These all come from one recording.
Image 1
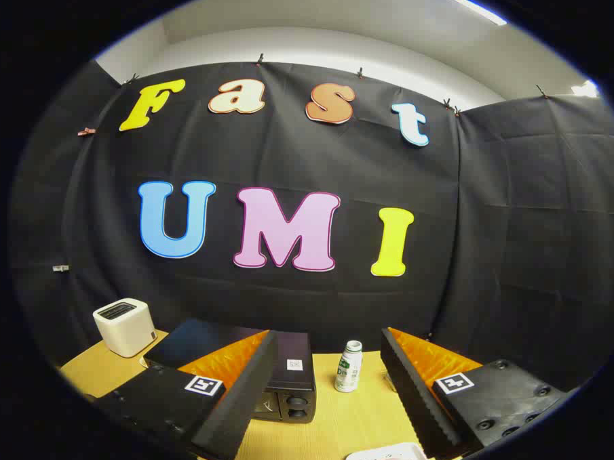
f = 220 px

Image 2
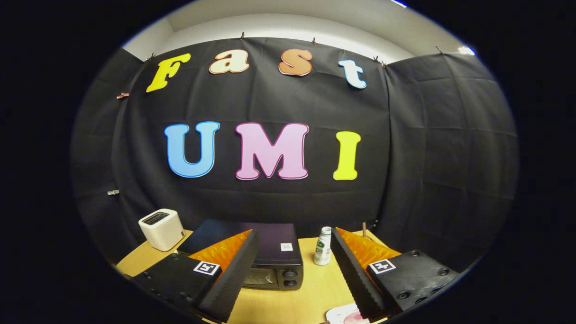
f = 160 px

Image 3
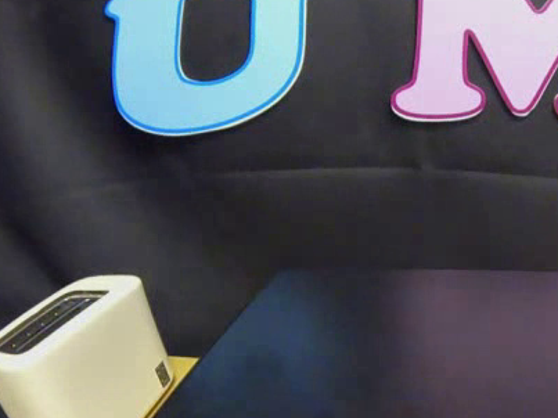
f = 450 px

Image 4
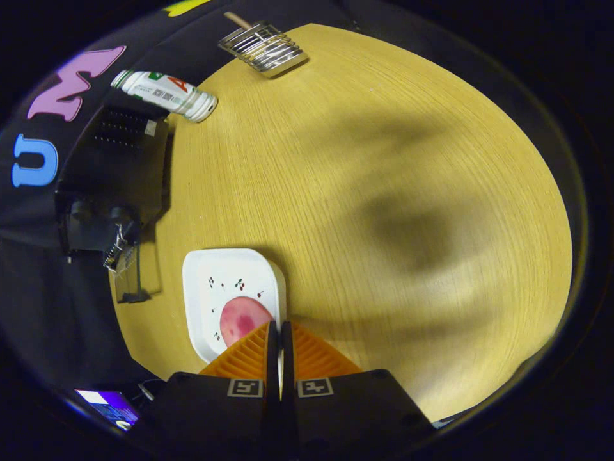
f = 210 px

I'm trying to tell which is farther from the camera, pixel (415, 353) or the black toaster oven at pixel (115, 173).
The black toaster oven at pixel (115, 173).

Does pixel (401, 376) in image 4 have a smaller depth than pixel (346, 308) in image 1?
Yep.

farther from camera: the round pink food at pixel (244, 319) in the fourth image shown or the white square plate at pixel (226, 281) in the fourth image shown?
The white square plate.

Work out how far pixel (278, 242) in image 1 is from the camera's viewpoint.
~77.2 cm.

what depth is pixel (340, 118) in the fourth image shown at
~15.7 cm.

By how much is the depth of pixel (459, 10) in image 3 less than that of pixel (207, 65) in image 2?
16.1 cm.

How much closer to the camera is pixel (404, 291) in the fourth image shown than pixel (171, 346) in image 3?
58.9 cm.

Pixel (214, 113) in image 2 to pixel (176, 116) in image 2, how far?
~24.5 cm.

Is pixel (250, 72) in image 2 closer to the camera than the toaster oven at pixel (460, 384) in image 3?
Nope.

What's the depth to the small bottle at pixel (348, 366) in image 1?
~41.3 cm.

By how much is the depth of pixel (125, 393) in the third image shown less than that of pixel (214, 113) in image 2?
27.4 cm.

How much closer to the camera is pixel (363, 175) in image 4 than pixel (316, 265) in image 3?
48.0 cm.

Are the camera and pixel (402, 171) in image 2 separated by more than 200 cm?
Nope.

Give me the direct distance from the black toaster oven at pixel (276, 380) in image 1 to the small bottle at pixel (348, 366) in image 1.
~20.3 cm.

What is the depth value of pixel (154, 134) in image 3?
~64.9 cm.

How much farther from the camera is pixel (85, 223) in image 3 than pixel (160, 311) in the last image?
40.7 cm.

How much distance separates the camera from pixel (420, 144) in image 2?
~68.8 cm.

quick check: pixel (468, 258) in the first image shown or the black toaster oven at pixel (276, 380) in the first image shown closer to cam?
The black toaster oven at pixel (276, 380) in the first image shown.

